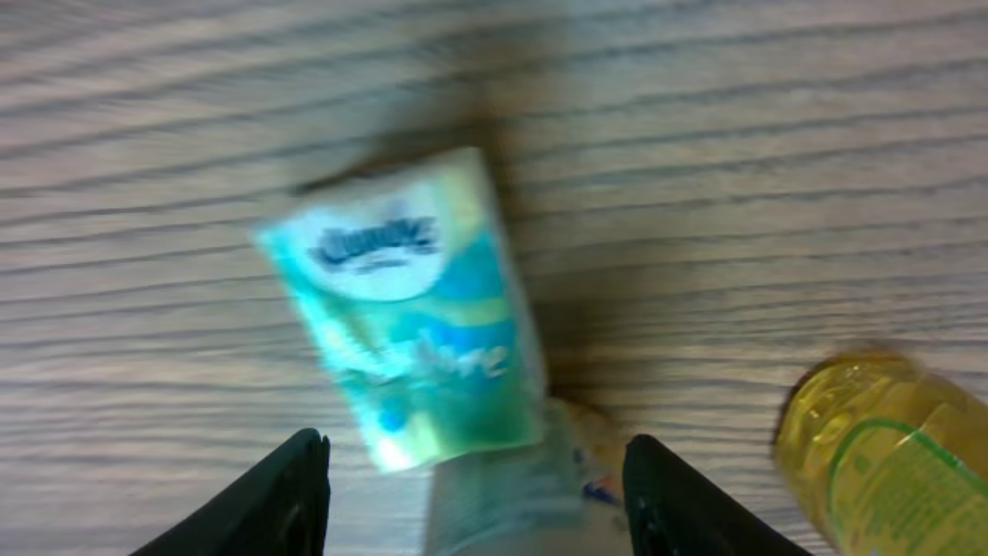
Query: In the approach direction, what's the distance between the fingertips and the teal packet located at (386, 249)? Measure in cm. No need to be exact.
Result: Around 3 centimetres forward.
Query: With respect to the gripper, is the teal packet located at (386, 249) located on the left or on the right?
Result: Looks like left.
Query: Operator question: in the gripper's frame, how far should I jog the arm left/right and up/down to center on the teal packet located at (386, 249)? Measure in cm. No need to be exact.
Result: It's 2 centimetres left and 3 centimetres up in the gripper's frame.
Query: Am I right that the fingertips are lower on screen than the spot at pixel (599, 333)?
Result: Yes.
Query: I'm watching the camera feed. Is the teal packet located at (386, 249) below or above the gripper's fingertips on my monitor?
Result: The teal packet located at (386, 249) appears above the gripper's fingertips in the 2D image.
